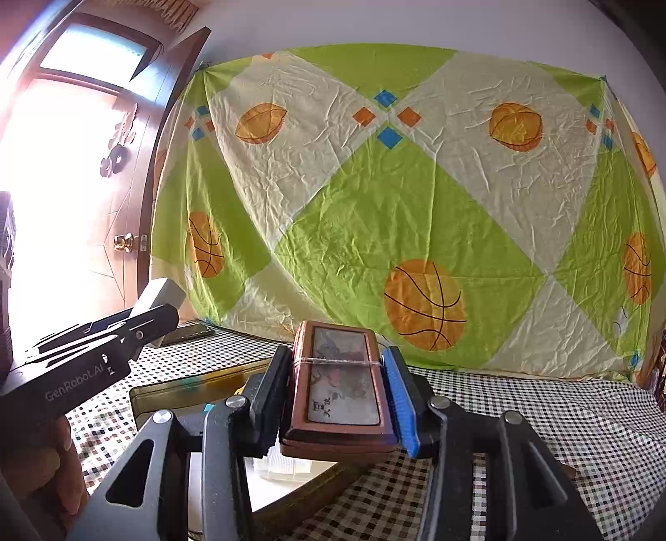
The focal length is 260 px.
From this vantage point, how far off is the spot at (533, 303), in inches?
14.3 inches.
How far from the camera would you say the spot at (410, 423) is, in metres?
About 0.071 metres.
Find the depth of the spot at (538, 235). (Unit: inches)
That's 13.8 inches.
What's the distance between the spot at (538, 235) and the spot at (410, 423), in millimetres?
~464 millimetres
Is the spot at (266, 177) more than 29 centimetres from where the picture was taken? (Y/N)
Y
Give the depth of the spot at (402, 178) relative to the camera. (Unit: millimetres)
Around 420 millimetres.
